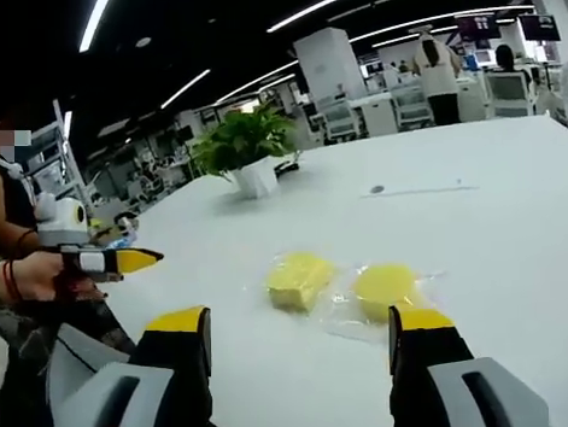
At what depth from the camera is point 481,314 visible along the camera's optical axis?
0.21 m

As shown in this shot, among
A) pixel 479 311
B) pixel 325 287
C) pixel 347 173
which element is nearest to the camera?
pixel 479 311

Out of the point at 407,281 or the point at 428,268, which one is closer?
the point at 407,281

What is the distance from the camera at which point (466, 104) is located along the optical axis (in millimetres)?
2139

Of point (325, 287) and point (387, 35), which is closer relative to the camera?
point (325, 287)

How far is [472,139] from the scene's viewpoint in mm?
662

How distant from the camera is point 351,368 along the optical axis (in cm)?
24.3

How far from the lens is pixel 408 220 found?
45.4 cm

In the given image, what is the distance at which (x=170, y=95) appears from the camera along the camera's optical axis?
17.009 feet

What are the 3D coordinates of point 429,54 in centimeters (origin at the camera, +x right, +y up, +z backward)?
(148.5, 161.9, -191.9)

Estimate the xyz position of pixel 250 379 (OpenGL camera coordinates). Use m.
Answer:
(-0.046, -0.213, -0.275)

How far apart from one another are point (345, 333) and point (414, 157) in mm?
636

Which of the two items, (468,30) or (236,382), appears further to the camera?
(468,30)

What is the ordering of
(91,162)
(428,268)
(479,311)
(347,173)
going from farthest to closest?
(91,162) > (347,173) > (428,268) > (479,311)

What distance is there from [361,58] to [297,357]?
6.75 metres

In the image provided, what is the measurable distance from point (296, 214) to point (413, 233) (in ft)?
1.11

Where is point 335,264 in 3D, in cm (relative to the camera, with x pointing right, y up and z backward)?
(8.9, -9.0, -42.9)

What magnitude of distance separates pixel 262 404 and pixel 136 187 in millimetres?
6298

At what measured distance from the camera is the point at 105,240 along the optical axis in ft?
3.62

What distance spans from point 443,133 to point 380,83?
5.06 meters

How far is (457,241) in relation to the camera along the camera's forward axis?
33.8 centimetres

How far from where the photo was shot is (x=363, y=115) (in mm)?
3033

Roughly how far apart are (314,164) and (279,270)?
28.80 inches
